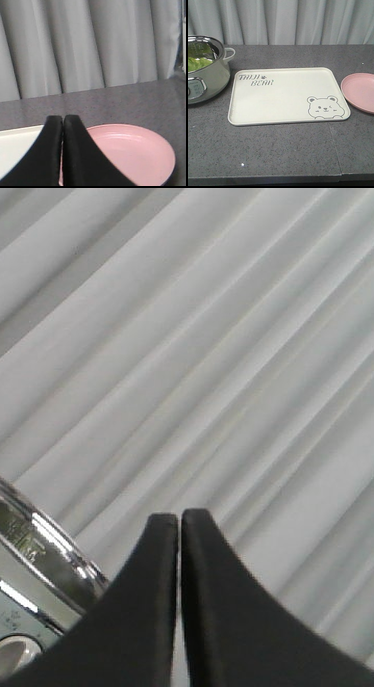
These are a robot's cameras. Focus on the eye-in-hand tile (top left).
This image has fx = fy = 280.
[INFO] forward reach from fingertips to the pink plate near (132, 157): 12 inches
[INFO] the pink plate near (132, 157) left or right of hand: Right
